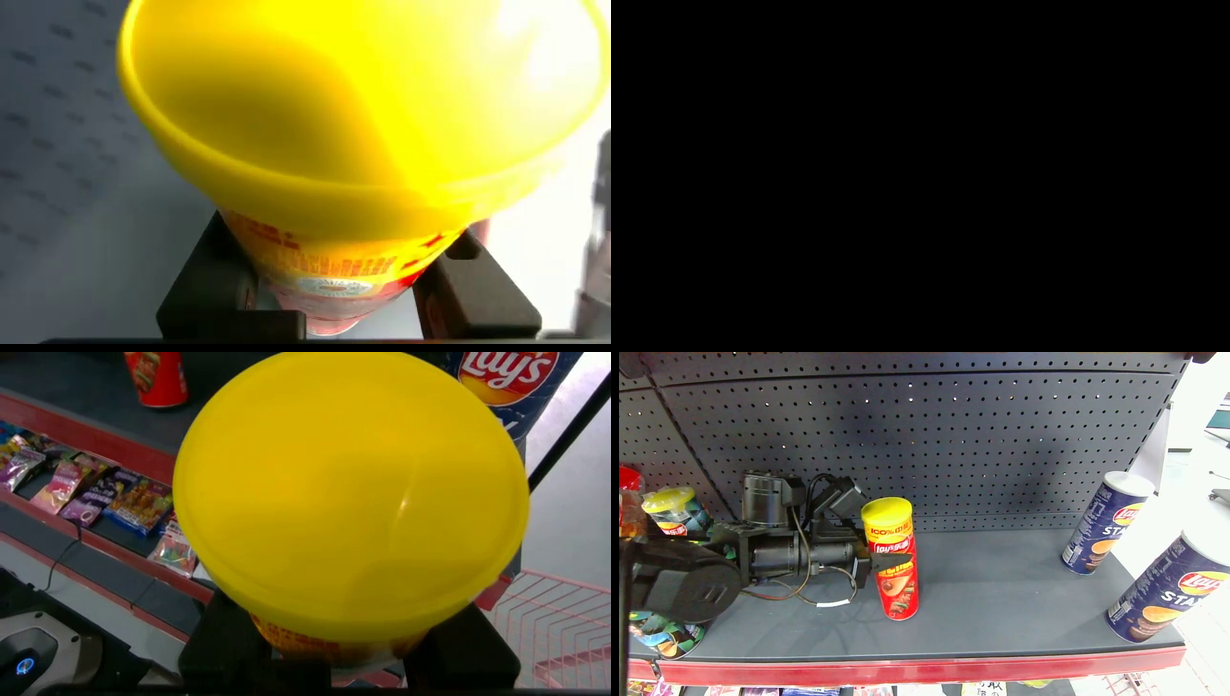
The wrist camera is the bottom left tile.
(1) In terms of distance to the camera, which is greater: the point at (149,418) or the point at (144,579)?
(1) the point at (144,579) (2) the point at (149,418)
Solution: (1)
(2) For this image, determine the depth of the point at (44,578).
(1) 238.2 cm (2) 128.2 cm
Solution: (2)
(3) how far apart the point at (45,411) and the point at (90,476)
(1) 94.7 cm (2) 54.7 cm
Solution: (2)
(4) depth check: the point at (181,598) beyond the point at (45,411)?
(1) No (2) Yes
Solution: (2)
(5) I'd like to know the distance between the point at (144,579) and the point at (130,605).
(1) 10.5 cm (2) 15.8 cm
Solution: (1)
(6) Would you say the point at (90,476) or the point at (130,605) is farther from the camera?
(1) the point at (90,476) (2) the point at (130,605)
Solution: (2)
